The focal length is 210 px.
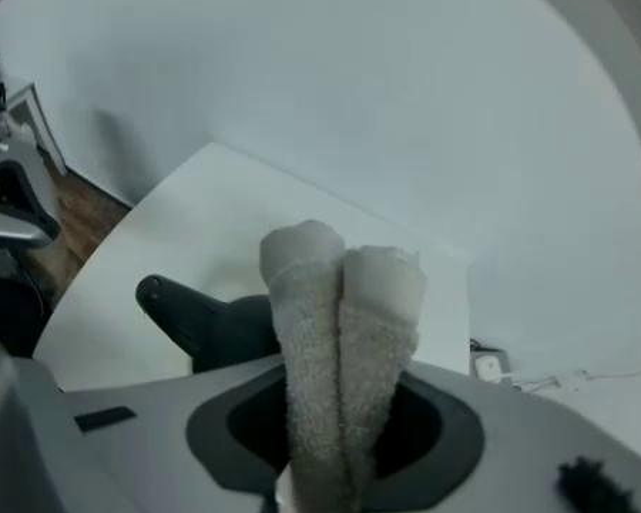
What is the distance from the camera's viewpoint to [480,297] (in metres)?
0.640

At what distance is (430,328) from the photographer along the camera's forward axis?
43.6 cm

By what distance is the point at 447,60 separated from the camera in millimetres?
217

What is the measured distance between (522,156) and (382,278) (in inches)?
17.20

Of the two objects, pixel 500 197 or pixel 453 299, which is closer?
pixel 500 197

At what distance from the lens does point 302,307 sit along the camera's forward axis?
81mm

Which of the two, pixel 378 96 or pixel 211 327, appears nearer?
pixel 211 327

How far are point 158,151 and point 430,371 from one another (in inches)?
36.23

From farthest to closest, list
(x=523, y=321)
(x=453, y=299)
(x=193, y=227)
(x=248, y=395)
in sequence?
(x=523, y=321) → (x=453, y=299) → (x=193, y=227) → (x=248, y=395)

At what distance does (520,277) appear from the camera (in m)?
0.496

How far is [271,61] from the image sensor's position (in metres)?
0.309

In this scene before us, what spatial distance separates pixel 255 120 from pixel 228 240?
0.276 meters

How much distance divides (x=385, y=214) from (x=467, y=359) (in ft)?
1.372

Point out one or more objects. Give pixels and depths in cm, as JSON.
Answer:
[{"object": "folded off-white cloth", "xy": [336, 338], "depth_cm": 7.9}]

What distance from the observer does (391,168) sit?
41.2 cm

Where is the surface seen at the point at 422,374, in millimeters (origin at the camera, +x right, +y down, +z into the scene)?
(39, 47, 73)

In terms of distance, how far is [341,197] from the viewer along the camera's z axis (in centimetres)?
52.5

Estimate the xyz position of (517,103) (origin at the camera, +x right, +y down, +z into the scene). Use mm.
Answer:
(313, -244, 213)
